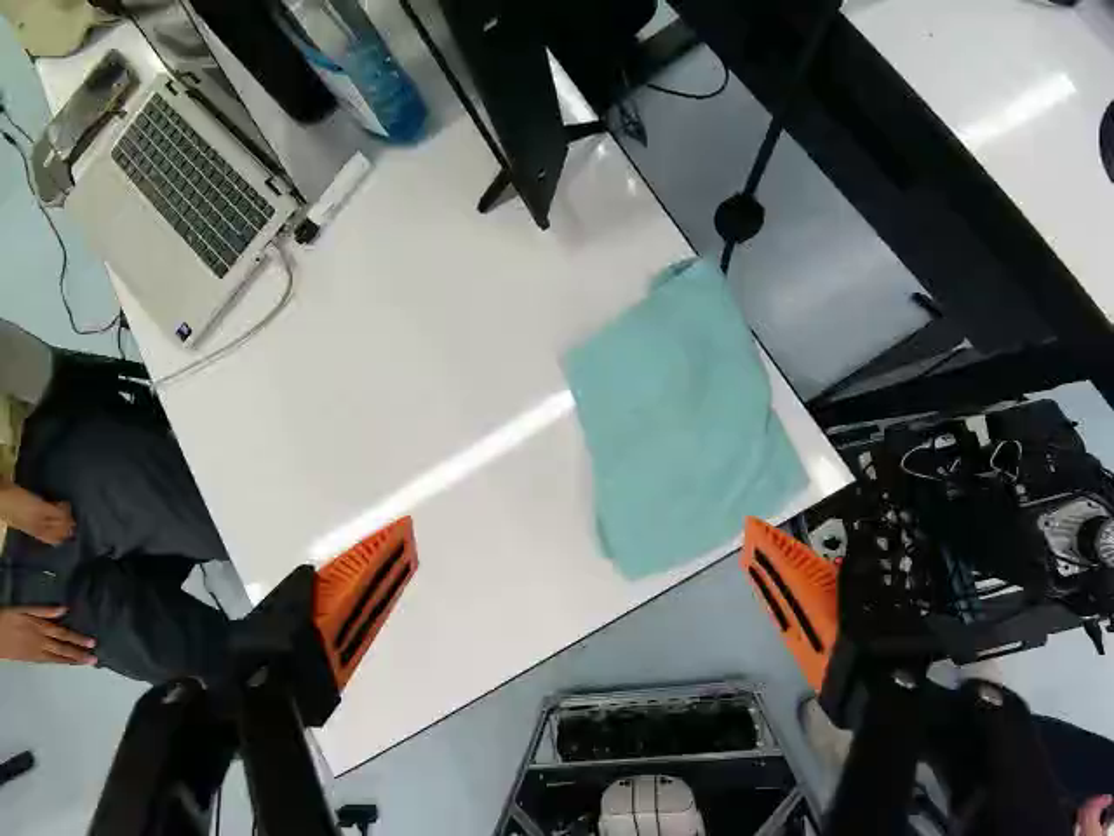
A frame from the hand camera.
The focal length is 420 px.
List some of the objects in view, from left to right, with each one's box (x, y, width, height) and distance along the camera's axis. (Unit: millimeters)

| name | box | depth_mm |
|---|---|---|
| silver laptop | [66, 75, 232, 270] | 477 |
| blue water bottle | [284, 0, 144, 143] | 340 |
| black monitor | [402, 0, 200, 228] | 230 |
| teal cloth | [564, 261, 242, 315] | 359 |
| black metal frame | [714, 0, 127, 273] | 398 |
| black metal machine | [795, 401, 319, 318] | 768 |

